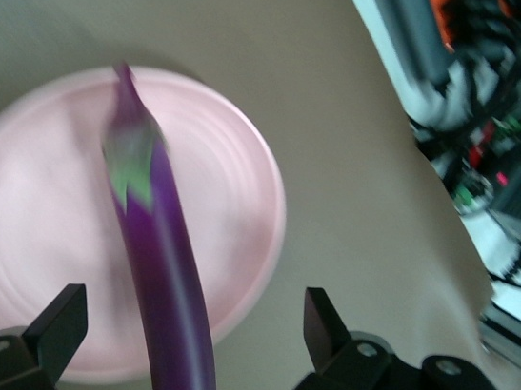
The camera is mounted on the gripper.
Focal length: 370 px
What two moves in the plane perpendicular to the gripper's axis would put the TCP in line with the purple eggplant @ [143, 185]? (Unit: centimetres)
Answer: 2.8 cm to the left, 5.1 cm up.
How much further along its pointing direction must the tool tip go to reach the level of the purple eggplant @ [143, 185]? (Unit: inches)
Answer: 1.1 in.
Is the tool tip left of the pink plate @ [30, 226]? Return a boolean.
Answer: False
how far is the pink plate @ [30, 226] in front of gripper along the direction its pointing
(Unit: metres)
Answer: 0.052 m.
